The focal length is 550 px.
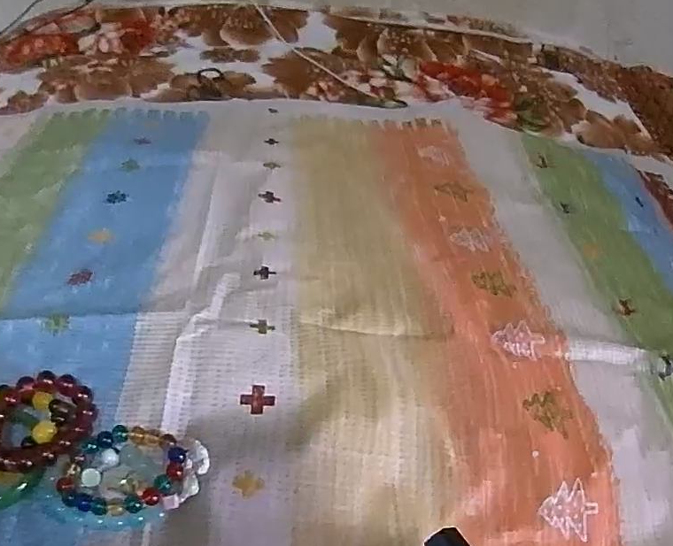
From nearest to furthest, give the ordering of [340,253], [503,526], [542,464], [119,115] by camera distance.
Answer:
[503,526] → [542,464] → [340,253] → [119,115]

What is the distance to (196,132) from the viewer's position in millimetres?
587

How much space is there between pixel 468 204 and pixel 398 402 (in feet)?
0.914

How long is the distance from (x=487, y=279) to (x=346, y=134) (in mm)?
267

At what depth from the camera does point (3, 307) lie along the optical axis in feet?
1.143

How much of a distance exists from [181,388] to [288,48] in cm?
63.7

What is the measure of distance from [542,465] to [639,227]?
408mm

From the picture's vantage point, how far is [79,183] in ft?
1.602

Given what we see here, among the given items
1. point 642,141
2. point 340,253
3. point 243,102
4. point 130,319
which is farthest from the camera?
point 642,141

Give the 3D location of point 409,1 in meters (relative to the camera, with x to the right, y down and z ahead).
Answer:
(0.147, -0.474, 0.862)

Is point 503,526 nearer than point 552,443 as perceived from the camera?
Yes

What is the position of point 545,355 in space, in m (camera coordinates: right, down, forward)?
(0.153, 0.051, 0.372)

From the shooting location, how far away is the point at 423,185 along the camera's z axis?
0.549 meters

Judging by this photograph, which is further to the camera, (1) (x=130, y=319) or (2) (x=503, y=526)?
(1) (x=130, y=319)

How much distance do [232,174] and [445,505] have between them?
36.3cm

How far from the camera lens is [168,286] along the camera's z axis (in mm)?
376

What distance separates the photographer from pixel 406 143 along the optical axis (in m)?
0.622

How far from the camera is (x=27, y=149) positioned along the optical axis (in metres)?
0.543

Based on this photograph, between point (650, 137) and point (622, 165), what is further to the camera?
point (650, 137)

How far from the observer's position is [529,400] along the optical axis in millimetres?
335

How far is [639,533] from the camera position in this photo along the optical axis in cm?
26.7

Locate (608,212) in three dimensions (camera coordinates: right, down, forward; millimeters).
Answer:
(322, -85, 584)

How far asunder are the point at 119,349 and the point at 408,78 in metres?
0.598
